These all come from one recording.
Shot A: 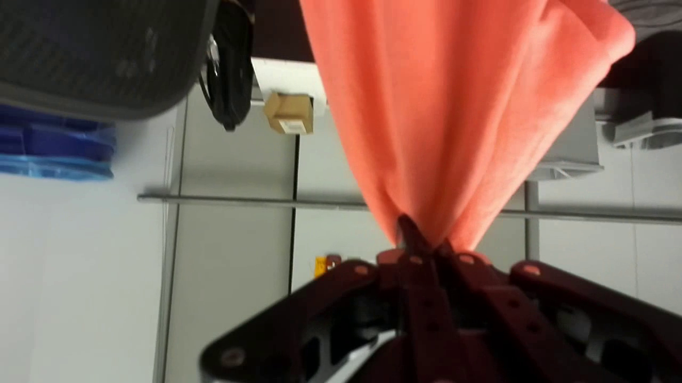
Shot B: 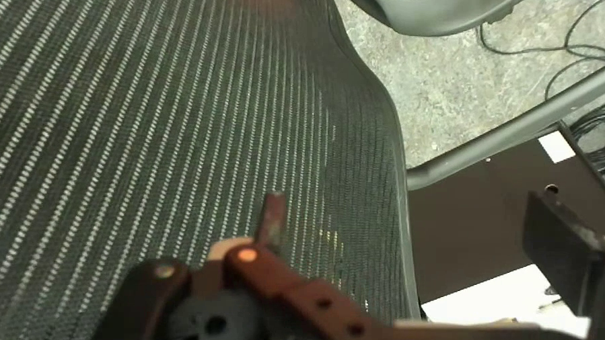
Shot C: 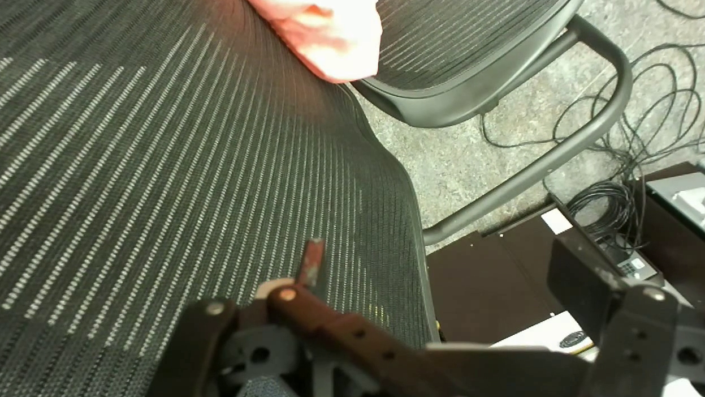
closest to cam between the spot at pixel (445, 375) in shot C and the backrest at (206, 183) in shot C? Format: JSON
{"value": "spot at pixel (445, 375) in shot C"}
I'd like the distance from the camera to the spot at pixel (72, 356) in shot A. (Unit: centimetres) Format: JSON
{"value_cm": 221}
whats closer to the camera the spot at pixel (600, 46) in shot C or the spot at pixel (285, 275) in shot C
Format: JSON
{"value": "spot at pixel (285, 275) in shot C"}
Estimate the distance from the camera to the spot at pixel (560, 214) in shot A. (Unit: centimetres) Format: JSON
{"value_cm": 221}
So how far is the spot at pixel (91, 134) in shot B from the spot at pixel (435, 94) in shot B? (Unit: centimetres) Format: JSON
{"value_cm": 121}
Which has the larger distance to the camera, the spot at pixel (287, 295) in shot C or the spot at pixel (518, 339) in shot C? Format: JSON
{"value": "spot at pixel (518, 339) in shot C"}
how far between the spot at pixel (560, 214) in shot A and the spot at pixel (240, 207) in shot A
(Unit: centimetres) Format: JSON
{"value_cm": 186}
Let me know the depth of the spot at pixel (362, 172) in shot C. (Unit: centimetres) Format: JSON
{"value_cm": 48}
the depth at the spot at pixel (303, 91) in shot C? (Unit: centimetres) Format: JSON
{"value_cm": 50}
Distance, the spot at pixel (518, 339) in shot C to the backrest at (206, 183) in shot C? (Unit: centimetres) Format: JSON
{"value_cm": 120}
